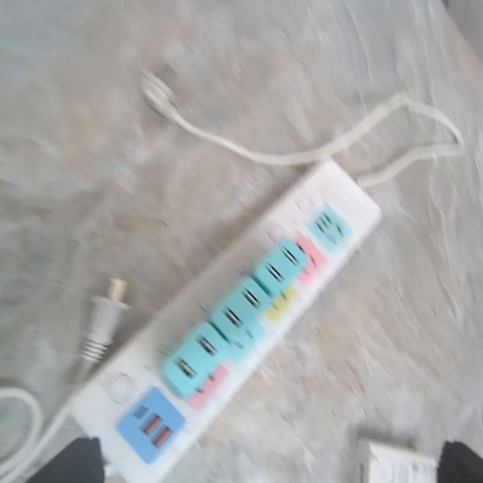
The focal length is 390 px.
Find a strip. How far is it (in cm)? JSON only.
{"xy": [335, 195], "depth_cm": 37.2}
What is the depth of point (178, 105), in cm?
39.2
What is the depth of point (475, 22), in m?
0.625
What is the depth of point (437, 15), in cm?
59.1
